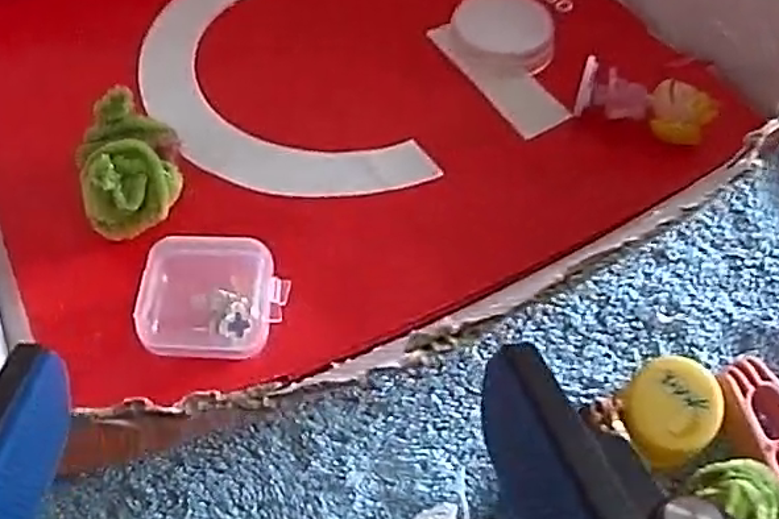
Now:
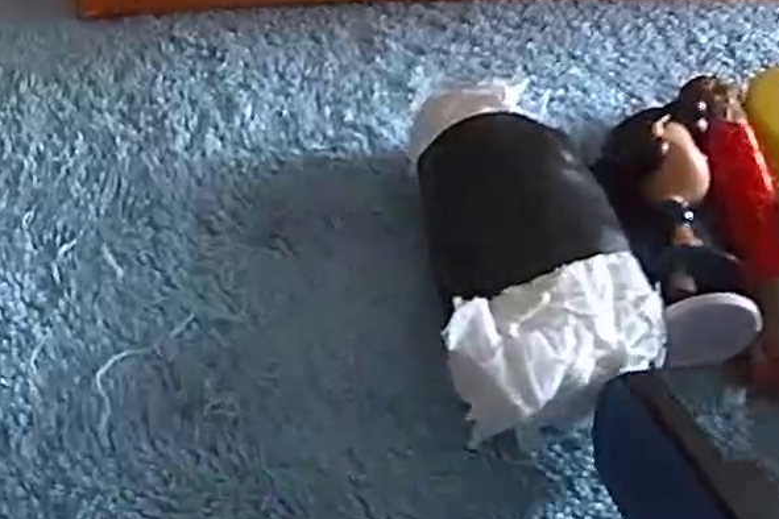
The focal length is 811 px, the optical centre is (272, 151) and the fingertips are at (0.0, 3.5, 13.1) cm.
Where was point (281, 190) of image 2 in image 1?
out of view
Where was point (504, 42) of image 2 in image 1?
[411, 401]
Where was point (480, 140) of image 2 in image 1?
out of view
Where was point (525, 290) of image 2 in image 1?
out of view
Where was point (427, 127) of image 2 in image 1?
out of view
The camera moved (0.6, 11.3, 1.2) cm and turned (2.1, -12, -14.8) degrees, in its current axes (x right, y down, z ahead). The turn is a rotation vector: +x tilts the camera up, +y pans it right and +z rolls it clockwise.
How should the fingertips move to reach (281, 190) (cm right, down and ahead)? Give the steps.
Match in image 1: out of view, so can't triangulate
Estimated depth ~ 15.2 cm
Right of the camera = (x - centre x) * depth / focal length = (281 - 272) * 15.2 / 811 = 0.2 cm
Down from the camera = (y - centre y) * depth / focal length = (190 - 151) * 15.2 / 811 = 0.7 cm
Offset = (right, down, depth) - fingertips = (0.2, 0.7, 15.2) - (0.0, 3.5, 13.1) = (0.2, -2.8, 2.1) cm
Is that point where the fingertips would close? no
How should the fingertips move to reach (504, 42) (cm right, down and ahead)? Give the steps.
Match in image 1: (411, 401)
Lens distortion: small
With the camera's turn undone = (411, 401) rotated by (-2.1, 12, 14.8) degrees = (517, 500)
Parallax in y = 500 - 42 = 458 px
Pixels from centre = 500 - 151 = 349 px
Depth = (focal length * move down - pixels from centre * move ahead) / parallax = (811 * 11.3 - 349 * 1.2) / 458 = (9164.3 - 418.8) / 458 = 8745.5 / 458 = 19.1 cm
Right of the camera ~ 5.7 cm
Down from the camera ~ -2.7 cm
Offset = (right, down, depth) - fingertips = (5.7, -2.7, 19.1) - (0.0, 3.5, 13.1) = (5.7, -6.2, 6.0) cm
Is that point where the fingertips would close? no
